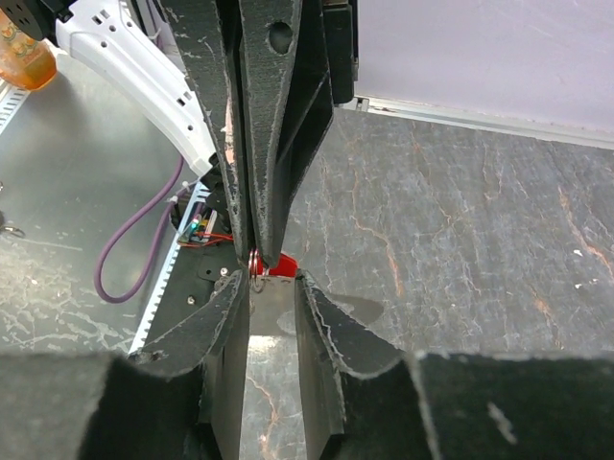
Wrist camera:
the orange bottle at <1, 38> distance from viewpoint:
57 centimeters.
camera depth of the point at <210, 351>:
8 centimeters.
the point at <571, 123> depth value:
70 centimeters.
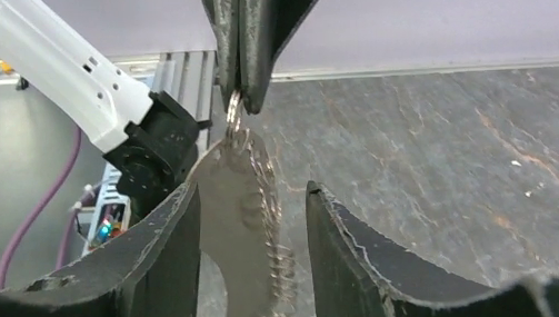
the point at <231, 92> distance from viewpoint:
15 centimeters.
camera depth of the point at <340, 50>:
78 centimeters.
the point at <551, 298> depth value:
3 centimeters.
